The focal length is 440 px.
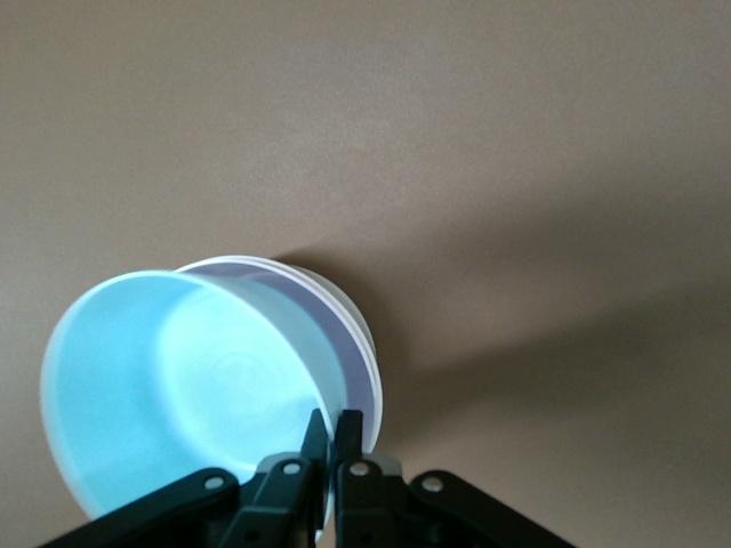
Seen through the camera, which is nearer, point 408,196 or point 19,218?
point 408,196

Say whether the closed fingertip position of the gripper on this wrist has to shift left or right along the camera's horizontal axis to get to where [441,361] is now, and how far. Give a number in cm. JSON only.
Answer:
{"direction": "right", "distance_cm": 4.6}

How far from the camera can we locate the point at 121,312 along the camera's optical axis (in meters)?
0.171

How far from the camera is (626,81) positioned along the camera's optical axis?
18.0 cm

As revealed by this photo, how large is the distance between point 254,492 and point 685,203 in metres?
0.196

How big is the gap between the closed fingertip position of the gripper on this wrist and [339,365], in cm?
2.7

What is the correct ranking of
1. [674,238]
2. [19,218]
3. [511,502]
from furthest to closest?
[19,218] > [511,502] > [674,238]

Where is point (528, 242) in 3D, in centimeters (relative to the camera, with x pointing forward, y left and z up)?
(19.8, -7.2, 1.5)

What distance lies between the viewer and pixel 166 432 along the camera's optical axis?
19.3cm

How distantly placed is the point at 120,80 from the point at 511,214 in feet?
0.681

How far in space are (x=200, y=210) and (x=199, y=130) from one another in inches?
1.58

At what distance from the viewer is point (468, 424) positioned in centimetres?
21.8

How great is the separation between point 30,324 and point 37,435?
0.240ft

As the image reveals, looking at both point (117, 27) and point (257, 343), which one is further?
point (117, 27)

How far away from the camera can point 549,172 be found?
19.2cm

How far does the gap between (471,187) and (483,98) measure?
0.039 metres

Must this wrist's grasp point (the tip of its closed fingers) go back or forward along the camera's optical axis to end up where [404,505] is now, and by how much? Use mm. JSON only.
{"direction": "back", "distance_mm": 55}

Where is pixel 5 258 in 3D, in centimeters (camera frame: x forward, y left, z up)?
(26.0, 21.6, 1.0)

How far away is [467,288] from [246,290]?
103 mm

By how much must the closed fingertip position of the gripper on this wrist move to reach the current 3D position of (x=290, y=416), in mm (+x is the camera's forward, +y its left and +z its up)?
(30, 23, -2)

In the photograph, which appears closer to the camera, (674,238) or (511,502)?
(674,238)

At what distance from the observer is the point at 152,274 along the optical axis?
0.492ft

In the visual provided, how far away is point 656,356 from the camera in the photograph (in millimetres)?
195

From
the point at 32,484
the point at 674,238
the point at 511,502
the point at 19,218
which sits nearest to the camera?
the point at 674,238

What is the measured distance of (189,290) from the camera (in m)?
0.183

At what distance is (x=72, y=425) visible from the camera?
16.7 centimetres

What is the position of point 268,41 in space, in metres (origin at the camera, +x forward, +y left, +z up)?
(0.208, 0.047, 0.111)
